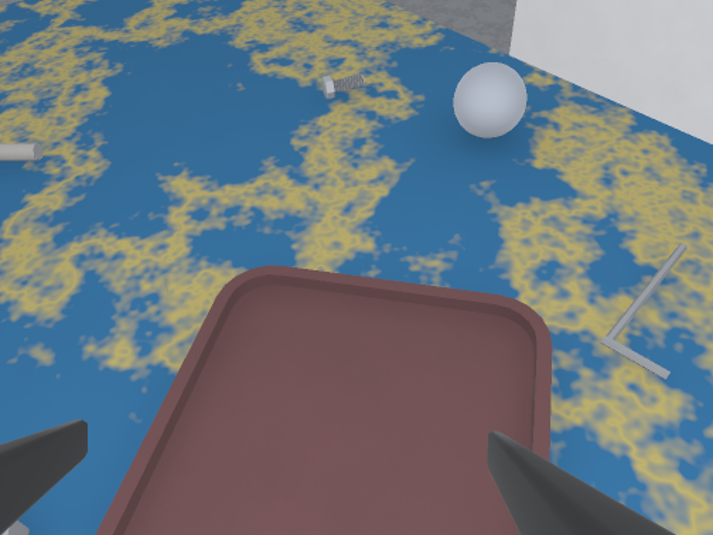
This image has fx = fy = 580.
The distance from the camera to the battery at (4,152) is 0.370 m.
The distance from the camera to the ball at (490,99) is 0.332 m.
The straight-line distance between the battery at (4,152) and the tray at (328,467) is 0.297 m.
